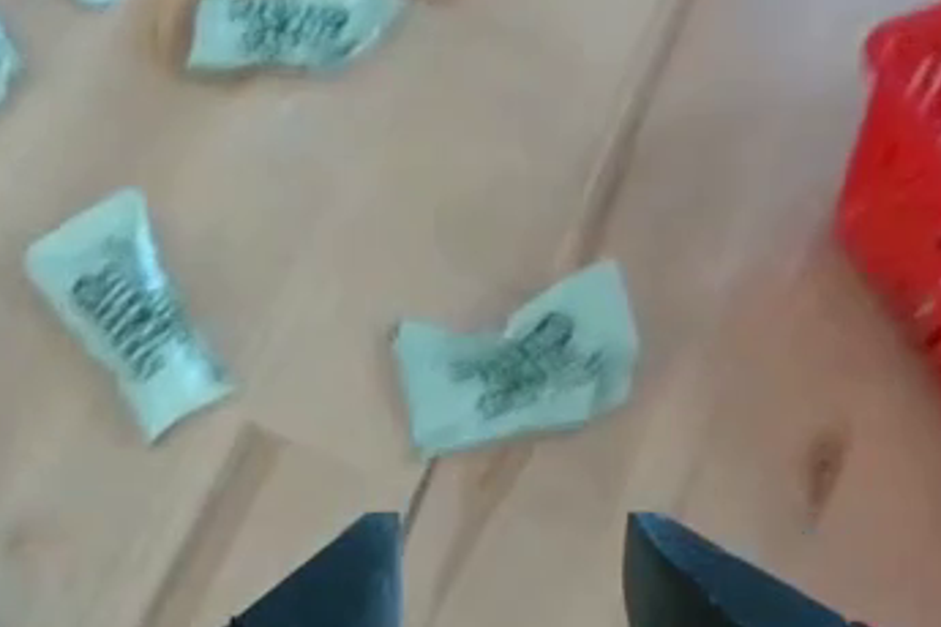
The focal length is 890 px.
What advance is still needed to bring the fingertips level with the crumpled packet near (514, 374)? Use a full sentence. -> The remaining forward travel before the fingers are even with the crumpled packet near (514, 374) is 0.10m.
